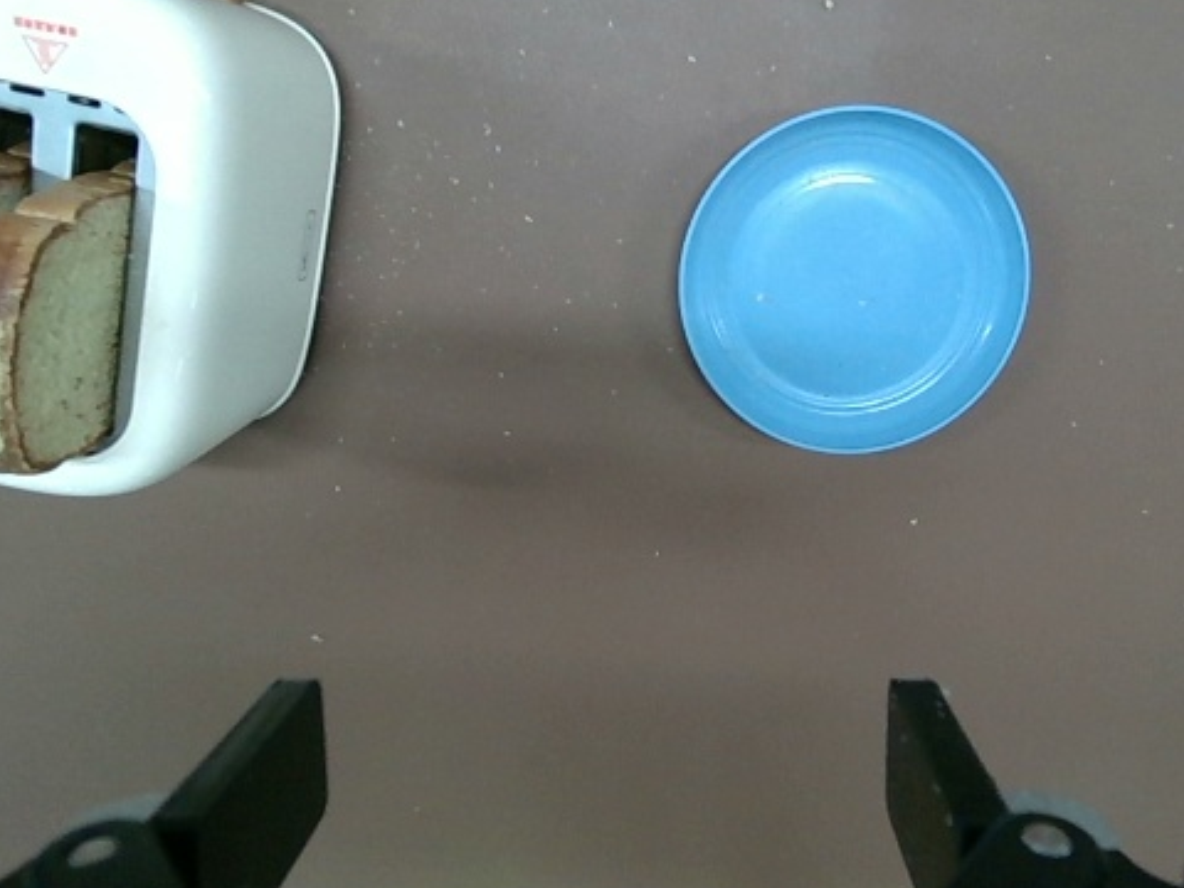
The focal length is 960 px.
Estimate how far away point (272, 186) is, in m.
0.44
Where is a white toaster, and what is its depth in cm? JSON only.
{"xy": [215, 228], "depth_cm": 39.5}
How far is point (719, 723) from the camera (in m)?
0.62
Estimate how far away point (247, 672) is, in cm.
60.1
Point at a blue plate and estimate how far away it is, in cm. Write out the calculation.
Position in the image: (852, 279)
Endpoints: (677, 279), (1029, 279)
Apparent size = 1029 - 677 = 352 px
Real size ≈ 20.0 cm
Depth = focal length · real size / apparent size = 960 · 20.0 / 352 = 54.5 cm
